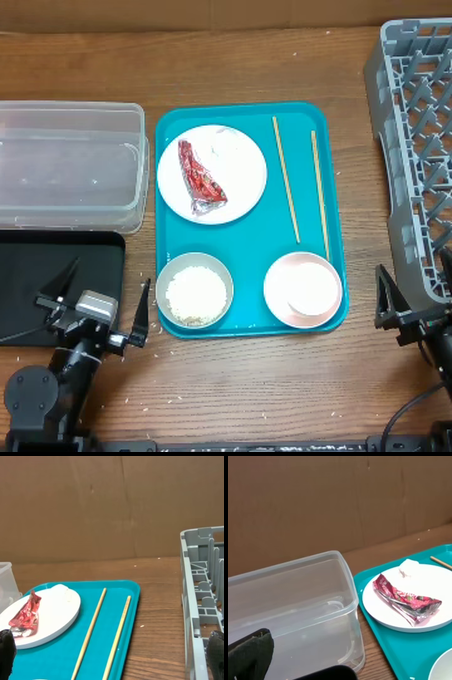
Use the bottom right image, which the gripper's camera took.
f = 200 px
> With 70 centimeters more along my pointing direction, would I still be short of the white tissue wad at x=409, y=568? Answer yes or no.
No
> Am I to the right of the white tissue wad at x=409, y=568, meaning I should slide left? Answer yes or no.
No
